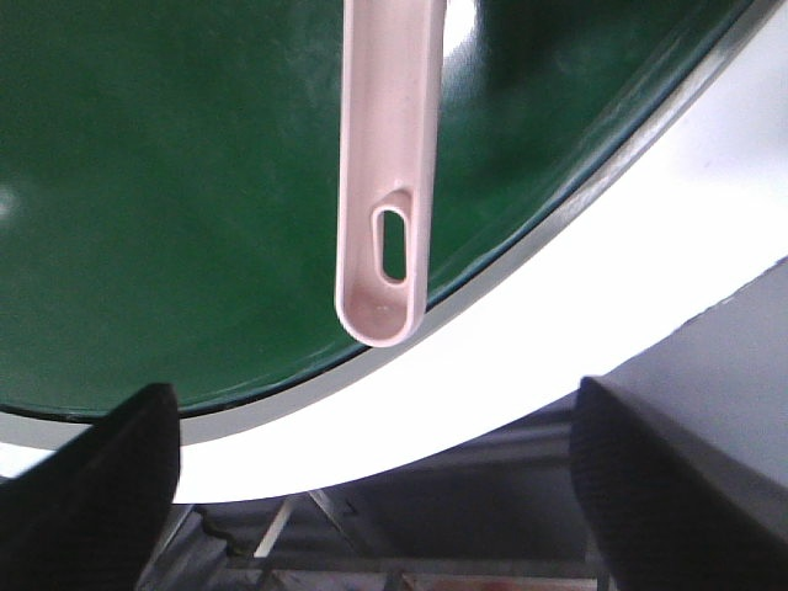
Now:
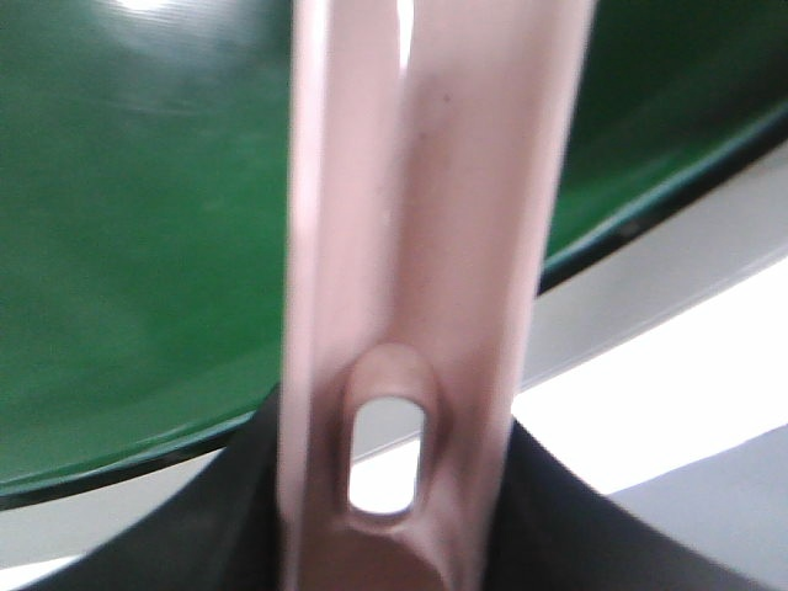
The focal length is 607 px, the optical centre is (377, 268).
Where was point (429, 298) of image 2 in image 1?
[370, 185]
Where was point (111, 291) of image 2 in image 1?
[283, 241]
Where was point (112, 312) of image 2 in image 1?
[285, 256]
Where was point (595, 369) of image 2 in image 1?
[539, 265]
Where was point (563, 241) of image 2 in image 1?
[548, 191]
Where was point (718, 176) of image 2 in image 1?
[632, 130]
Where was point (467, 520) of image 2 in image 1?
on the gripper
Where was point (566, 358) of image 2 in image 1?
[525, 261]
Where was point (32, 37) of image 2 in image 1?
[237, 89]
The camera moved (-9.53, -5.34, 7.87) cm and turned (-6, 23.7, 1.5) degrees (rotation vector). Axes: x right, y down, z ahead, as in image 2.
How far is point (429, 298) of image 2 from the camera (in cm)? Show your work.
Match in image 1: (370, 185)
Lens distortion: small
With the camera's turn undone = (370, 185) rotated by (6, -23.7, -1.5) degrees = (95, 110)
Disparity in x = 95 - 429 = -334 px
Pixels from centre = 95 - 377 = -282 px
Depth = (focal length * move right - pixels from centre * move ahead) / disparity = (607 * (-9.53) - (-282) * 7.87) / (-334) = (-5784.71 - (-2219.34)) / (-334) = -3565.37 / (-334) = 10.7 cm
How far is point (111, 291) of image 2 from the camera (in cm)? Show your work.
Match in image 1: (283, 241)
Lens distortion: small
With the camera's turn undone = (283, 241) rotated by (6, -23.7, -1.5) degrees = (-15, 172)
Disparity in x = -15 - 111 = -126 px
Pixels from centre = -15 - 377 = -392 px
Depth = (focal length * move right - pixels from centre * move ahead) / disparity = (607 * (-9.53) - (-392) * 7.87) / (-126) = (-5784.71 - (-3085.04)) / (-126) = -2699.67 / (-126) = 21.4 cm
